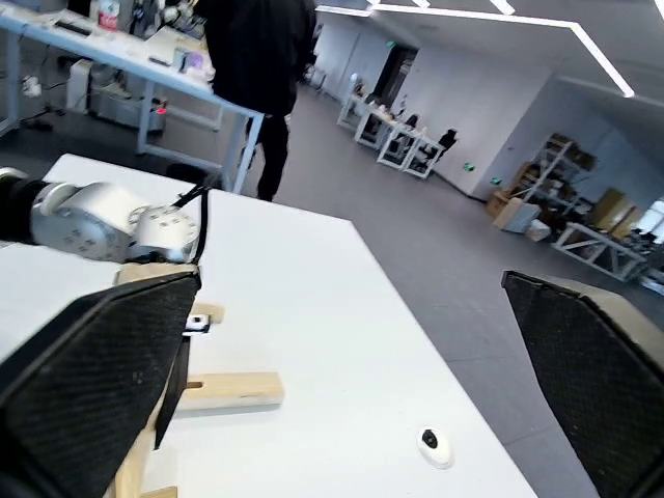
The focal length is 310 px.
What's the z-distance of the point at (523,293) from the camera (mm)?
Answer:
It's 88 mm away.
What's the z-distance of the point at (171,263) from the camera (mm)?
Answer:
It's 265 mm away.
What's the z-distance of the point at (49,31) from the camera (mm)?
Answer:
It's 1126 mm away.
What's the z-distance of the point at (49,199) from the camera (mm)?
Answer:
It's 254 mm away.
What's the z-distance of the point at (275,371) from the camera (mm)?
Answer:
It's 424 mm away.
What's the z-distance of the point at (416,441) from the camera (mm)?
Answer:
It's 420 mm away.
